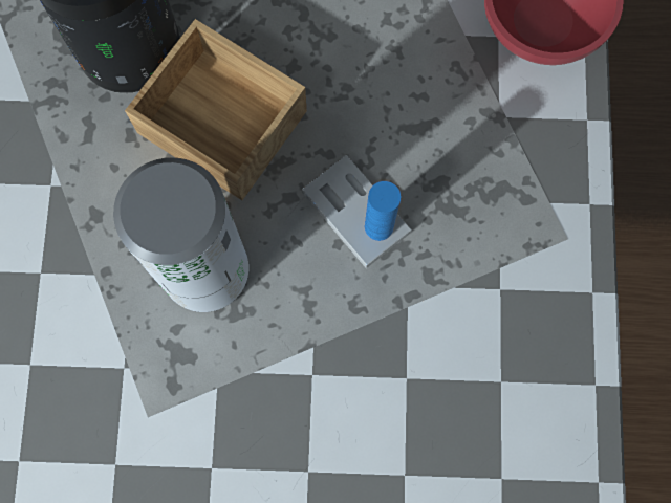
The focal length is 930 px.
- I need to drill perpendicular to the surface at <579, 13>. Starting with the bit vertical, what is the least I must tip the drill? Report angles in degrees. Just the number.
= 34
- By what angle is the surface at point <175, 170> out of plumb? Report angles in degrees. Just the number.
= 90
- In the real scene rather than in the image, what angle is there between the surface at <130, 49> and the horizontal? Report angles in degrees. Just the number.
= 90
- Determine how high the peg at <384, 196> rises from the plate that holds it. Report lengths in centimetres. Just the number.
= 6.1
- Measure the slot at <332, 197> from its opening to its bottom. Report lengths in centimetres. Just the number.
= 0.5
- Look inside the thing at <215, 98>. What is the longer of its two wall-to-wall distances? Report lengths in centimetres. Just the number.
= 7.4
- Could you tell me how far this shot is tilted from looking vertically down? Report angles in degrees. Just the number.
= 14
